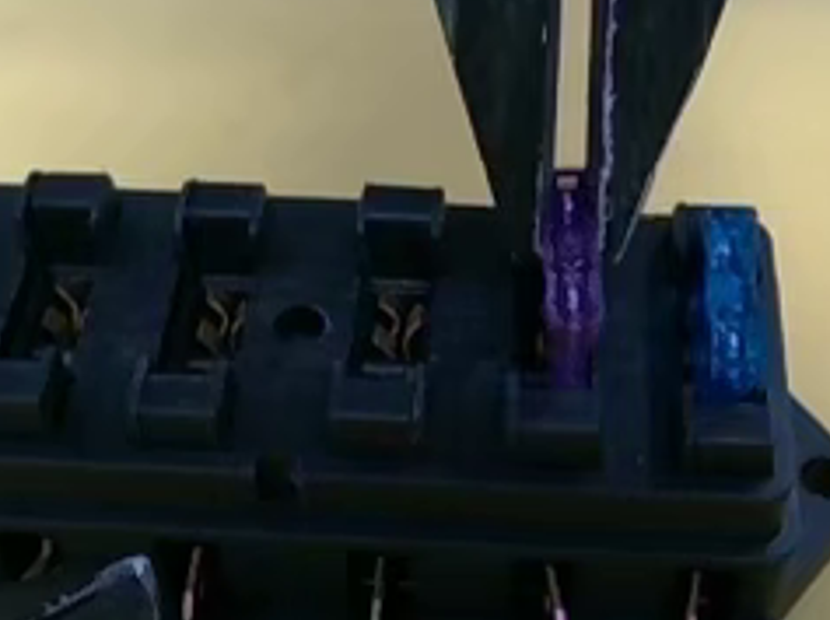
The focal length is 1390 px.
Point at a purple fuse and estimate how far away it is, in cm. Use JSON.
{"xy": [569, 243], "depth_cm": 12.2}
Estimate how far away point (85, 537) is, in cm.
12.4
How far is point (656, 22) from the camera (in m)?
0.111
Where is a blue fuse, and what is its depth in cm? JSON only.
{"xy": [733, 250], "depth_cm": 12.7}
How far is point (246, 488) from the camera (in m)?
0.121
